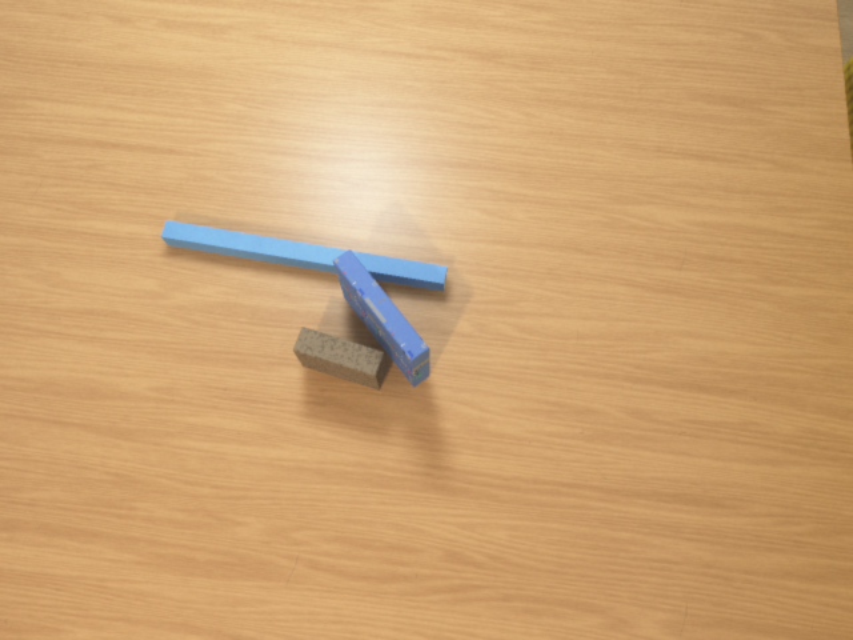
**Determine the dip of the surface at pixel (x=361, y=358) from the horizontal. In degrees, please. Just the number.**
0

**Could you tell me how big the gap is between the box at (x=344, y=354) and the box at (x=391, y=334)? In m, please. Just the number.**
0.008

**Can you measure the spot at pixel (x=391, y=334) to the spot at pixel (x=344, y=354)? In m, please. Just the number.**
0.053

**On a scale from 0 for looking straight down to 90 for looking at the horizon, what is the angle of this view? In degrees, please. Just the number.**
20

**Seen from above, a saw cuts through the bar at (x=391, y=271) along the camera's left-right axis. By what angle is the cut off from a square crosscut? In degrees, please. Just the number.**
79

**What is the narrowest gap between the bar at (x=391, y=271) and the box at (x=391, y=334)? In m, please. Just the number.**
0.010

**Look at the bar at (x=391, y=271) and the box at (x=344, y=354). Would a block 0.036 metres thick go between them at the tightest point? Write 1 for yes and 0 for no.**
1

